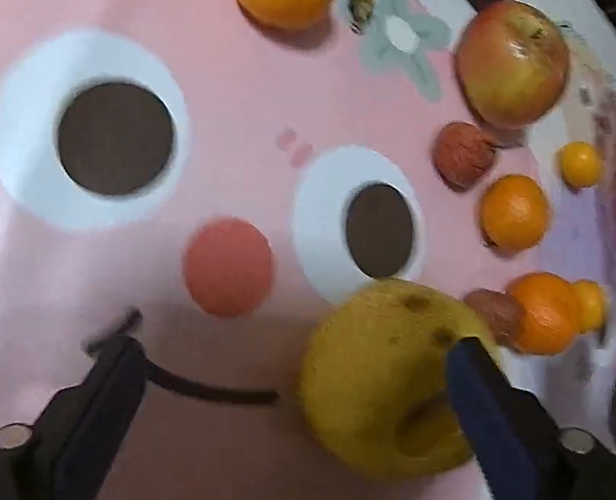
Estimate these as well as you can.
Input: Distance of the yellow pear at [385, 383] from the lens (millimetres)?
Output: Close to 126 millimetres.
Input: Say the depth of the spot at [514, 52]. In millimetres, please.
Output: 194 millimetres, roughly.
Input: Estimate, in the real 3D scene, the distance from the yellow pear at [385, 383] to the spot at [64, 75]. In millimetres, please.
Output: 137 millimetres or so.
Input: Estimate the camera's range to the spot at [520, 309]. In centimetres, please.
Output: Approximately 20.8 centimetres.
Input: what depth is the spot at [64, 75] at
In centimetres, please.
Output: Depth: 12.9 centimetres.
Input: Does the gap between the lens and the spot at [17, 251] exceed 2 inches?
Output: yes
